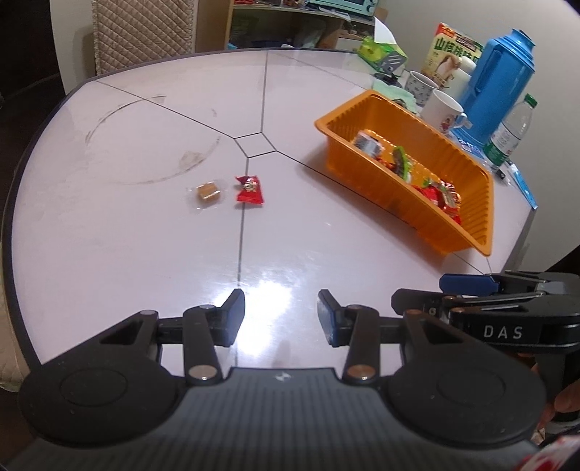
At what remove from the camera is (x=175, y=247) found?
261 millimetres

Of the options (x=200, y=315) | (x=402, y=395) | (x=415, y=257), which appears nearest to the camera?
(x=402, y=395)

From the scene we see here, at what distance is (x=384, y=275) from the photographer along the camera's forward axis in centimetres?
29.3

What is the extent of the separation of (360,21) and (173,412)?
157.6 cm

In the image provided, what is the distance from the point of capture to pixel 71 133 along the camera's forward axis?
31.9cm

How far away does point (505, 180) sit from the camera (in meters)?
0.501

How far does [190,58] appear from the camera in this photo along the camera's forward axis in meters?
0.507

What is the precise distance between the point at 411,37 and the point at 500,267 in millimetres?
1312

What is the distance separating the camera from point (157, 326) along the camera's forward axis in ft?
0.275

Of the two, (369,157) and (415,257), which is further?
(415,257)

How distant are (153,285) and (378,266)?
24.4 cm

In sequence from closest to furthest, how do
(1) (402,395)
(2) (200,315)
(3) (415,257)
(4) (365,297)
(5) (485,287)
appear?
(1) (402,395), (2) (200,315), (5) (485,287), (4) (365,297), (3) (415,257)

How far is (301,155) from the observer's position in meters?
0.374

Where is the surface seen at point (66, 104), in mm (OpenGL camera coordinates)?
(-424, 244, -358)

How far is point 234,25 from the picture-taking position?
1.118 meters

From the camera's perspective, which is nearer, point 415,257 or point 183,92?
point 415,257

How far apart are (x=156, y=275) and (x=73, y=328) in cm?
10.5

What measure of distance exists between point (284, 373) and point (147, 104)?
1.532 ft

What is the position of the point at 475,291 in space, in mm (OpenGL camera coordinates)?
(159, -51, -177)

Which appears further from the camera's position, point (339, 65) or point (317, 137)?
point (339, 65)

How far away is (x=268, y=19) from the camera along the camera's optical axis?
46.65 inches

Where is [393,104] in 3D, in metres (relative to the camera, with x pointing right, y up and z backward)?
(0.193, 0.217, -0.408)

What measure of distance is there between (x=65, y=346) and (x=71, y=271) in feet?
0.260
